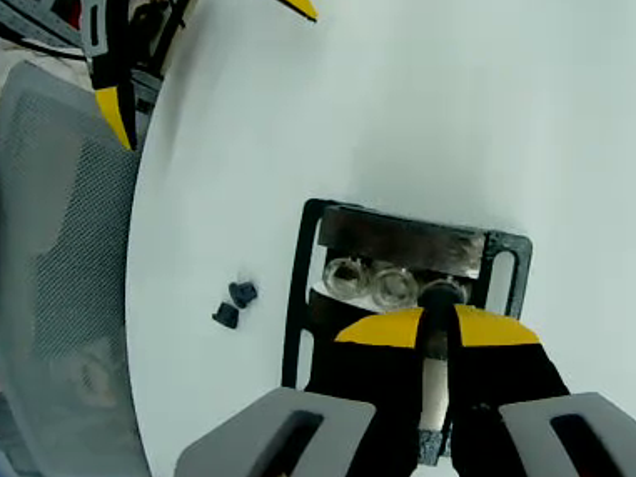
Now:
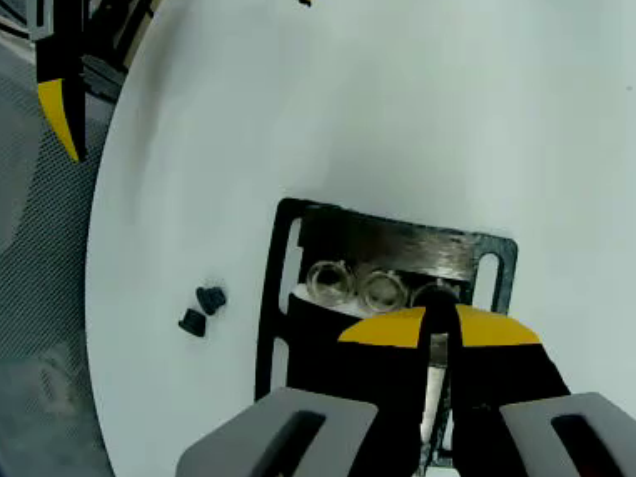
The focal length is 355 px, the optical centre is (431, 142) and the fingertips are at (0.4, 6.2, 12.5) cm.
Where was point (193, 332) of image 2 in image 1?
[226, 324]
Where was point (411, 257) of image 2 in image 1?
[425, 255]
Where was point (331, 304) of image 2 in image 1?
[347, 298]
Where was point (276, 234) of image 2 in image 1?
[302, 233]
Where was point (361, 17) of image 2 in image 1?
[378, 21]
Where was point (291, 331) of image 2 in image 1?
[315, 323]
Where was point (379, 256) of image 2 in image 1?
[396, 253]
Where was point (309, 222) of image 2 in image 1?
[329, 222]
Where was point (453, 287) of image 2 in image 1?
[462, 285]
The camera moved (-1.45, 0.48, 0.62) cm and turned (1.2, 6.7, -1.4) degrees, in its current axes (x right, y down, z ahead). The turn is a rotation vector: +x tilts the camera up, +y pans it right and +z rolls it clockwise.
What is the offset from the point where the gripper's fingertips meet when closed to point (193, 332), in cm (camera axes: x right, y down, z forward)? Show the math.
In image 1: (226, 324)
Lens distortion: too large to triangulate
Depth ~ 15.6 cm
Right of the camera ~ -14.4 cm
Down from the camera ~ 11.5 cm
From the fingertips = (right, down, depth) - fingertips = (-14.4, 11.5, 15.6) - (0.4, 6.2, 12.5) = (-14.8, 5.3, 3.1) cm
Would the fingertips close on that exact spot? no
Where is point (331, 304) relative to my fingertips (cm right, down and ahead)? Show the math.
In image 1: (347, 298)
Lens distortion: significant, but it mostly cancels in the depth
Corrected for the turn = (347, 298) rotated by (-1.2, -6.7, 1.4) degrees = (297, 310)
Parallax in x = 297 - 331 = -34 px
Pixels from centre = 297 - 431 = -134 px
Depth = (focal length * move right - pixels from centre * move ahead) / parallax = (355 * (-1.45) - (-134) * 0.62) / (-34) = (-514.75 - (-83.08)) / (-34) = -431.67 / (-34) = 12.7 cm
Right of the camera ~ -4.0 cm
Down from the camera ~ 6.5 cm
From the fingertips = (right, down, depth) - fingertips = (-4.0, 6.5, 12.7) - (0.4, 6.2, 12.5) = (-4.4, 0.3, 0.2) cm
Would the fingertips close on that exact spot? maybe
